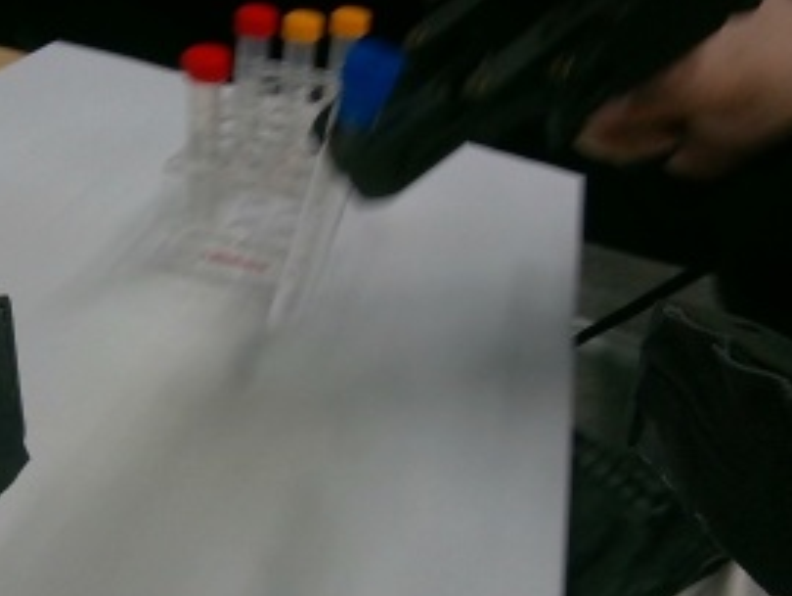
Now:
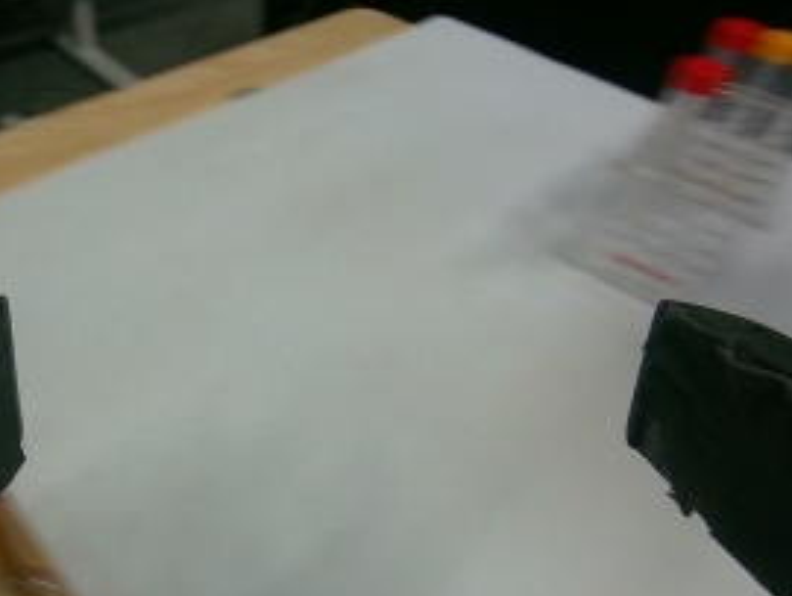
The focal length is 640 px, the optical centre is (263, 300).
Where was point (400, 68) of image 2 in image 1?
[3, 103]
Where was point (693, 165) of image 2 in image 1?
[249, 151]
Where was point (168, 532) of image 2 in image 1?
out of view
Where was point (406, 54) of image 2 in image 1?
[11, 87]
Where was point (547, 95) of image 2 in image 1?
[161, 104]
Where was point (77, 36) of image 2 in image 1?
out of view
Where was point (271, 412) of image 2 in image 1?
out of view
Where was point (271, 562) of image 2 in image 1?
out of view
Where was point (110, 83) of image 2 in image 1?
out of view
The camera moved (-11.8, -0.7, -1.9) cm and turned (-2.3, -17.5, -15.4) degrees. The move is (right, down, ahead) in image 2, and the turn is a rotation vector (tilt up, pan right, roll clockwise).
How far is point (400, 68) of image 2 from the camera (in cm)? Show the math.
Same point in image 1: (3, 103)
Lens distortion: small
Without the rotation = (3, 103) rotated by (2.3, 17.5, 15.4) degrees = (268, 53)
Shift in x = 268 - 400 = -132 px
Pixels from centre = 268 - 263 = 5 px
Depth = (focal length * move right - pixels from centre * move ahead) / shift = (640 * (-11.8) - 5 * (-1.9)) / (-132) = (-7552 - (-9.5)) / (-132) = -7542.5 / (-132) = 57.1 cm
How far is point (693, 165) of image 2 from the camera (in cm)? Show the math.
Same point in image 1: (249, 151)
Lens distortion: small
Without the rotation = (249, 151) rotated by (2.3, 17.5, 15.4) degrees = (495, 144)
Shift in x = 495 - 693 = -198 px
Pixels from centre = 495 - 263 = 232 px
Depth = (focal length * move right - pixels from centre * move ahead) / shift = (640 * (-11.8) - 232 * (-1.9)) / (-198) = (-7552 - (-440.8)) / (-198) = -7111.2 / (-198) = 35.9 cm
